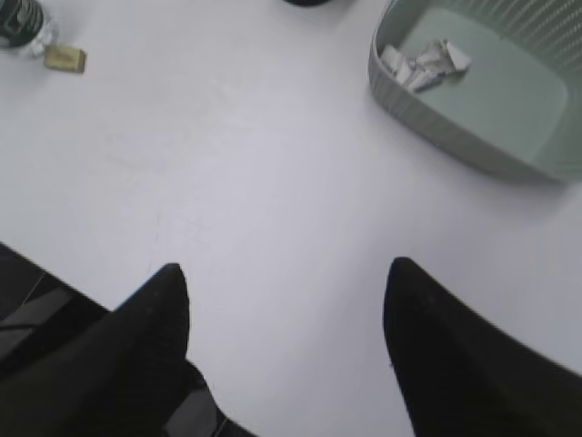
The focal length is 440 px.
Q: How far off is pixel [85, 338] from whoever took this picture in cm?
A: roughly 8.2 centimeters
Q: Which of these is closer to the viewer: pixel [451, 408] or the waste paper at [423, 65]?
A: pixel [451, 408]
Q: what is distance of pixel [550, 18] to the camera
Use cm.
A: roughly 38.8 centimeters
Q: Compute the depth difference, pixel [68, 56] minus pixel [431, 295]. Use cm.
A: roughly 31.5 centimeters
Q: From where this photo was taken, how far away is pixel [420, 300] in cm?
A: roughly 9.6 centimeters
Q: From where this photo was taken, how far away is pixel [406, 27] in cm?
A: roughly 42.2 centimeters
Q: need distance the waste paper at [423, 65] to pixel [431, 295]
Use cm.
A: roughly 36.2 centimeters
